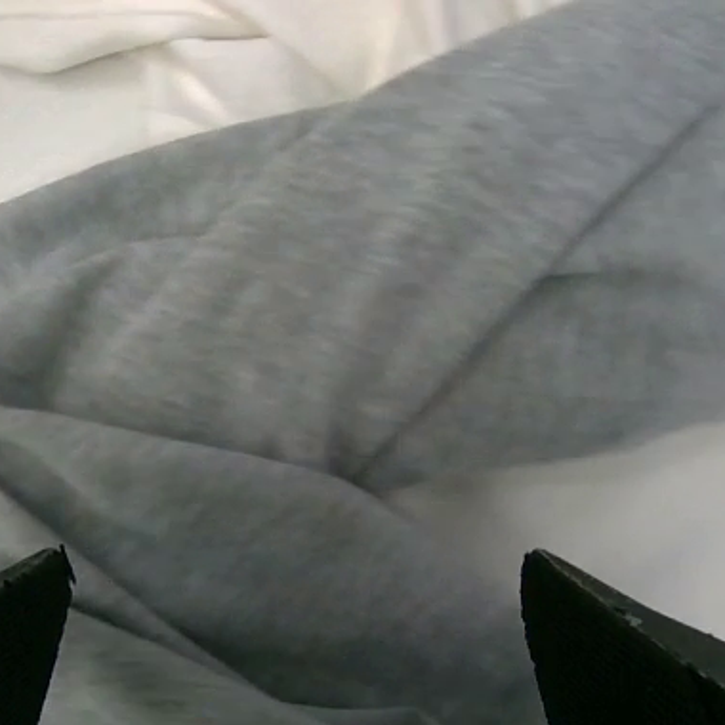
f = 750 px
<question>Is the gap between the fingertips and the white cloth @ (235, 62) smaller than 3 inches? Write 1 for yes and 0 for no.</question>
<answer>0</answer>
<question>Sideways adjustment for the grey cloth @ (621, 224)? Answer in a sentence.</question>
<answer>The lateral move that lines the hand up with the grey cloth @ (621, 224) is 7.2 centimeters right.</answer>
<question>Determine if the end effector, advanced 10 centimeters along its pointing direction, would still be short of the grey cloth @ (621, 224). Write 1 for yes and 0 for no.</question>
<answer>0</answer>
